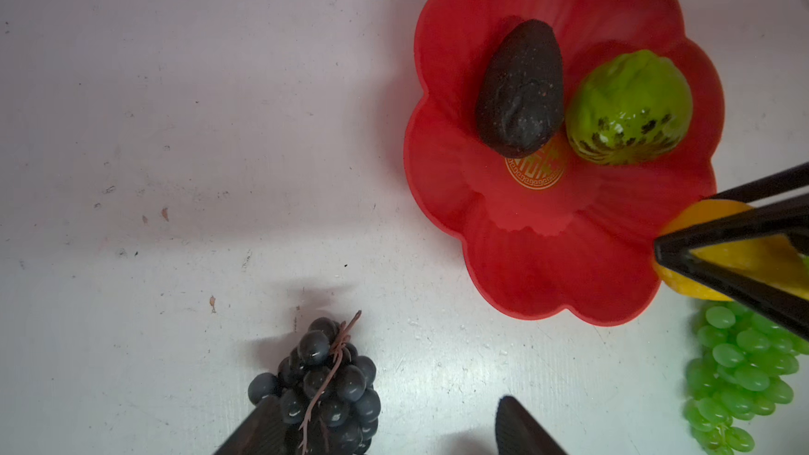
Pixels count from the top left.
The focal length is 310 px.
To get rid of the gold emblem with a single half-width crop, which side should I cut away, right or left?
Right.

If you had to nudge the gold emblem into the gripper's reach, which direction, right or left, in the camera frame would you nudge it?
Left.

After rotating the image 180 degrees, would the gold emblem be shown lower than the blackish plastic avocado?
No.

